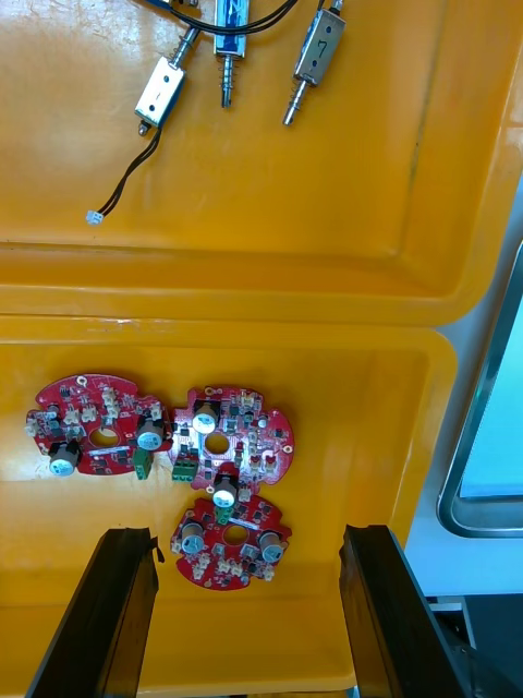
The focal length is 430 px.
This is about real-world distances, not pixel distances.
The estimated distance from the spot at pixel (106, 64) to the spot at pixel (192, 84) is 4.4 centimeters.
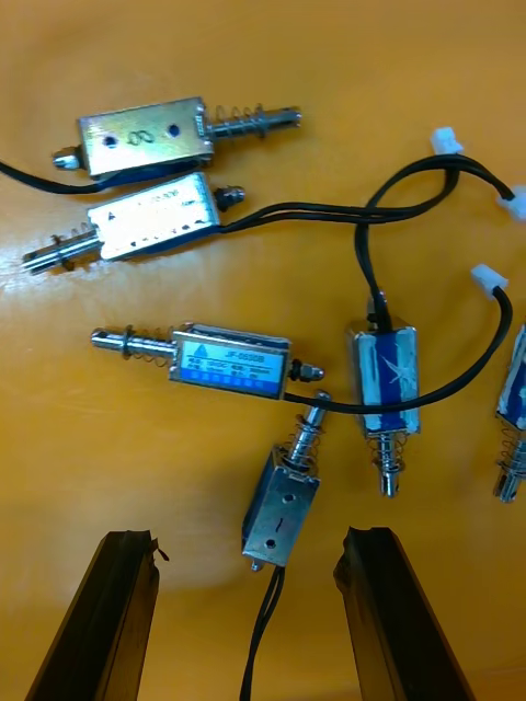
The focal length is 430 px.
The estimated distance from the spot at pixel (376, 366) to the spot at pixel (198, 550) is 8.2 centimeters.
